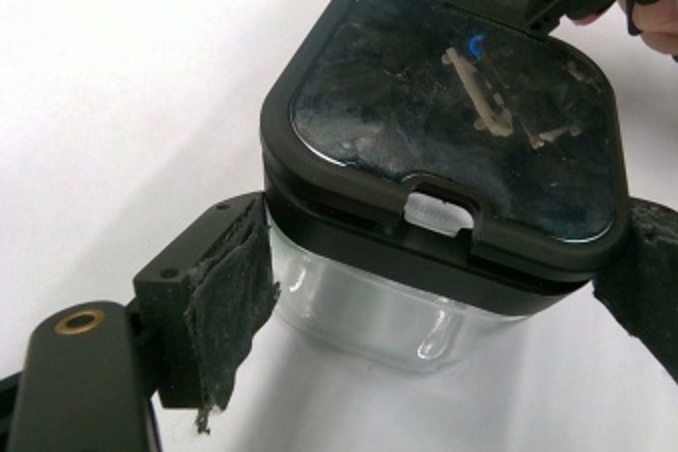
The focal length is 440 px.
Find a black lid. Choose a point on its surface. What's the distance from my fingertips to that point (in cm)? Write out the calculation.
Where the fingertips would meet: pixel (429, 219), depth ≈ 11.2 cm
Black lid: pixel (429, 103), depth ≈ 8.5 cm
Ahead = object depth − fingertip depth = 8.5 − 11.2 = -2.7 cm
Right of the fingertips ≈ -0.2 cm
Down from the fingertips ≈ -2.3 cm
Distance = √(ahead² + right² + down²) = √((-2.7)² + (-0.2)² + (-2.3)²) = 3.6 cm
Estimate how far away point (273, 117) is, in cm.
7.9
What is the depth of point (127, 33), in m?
0.21
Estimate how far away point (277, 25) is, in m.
0.23
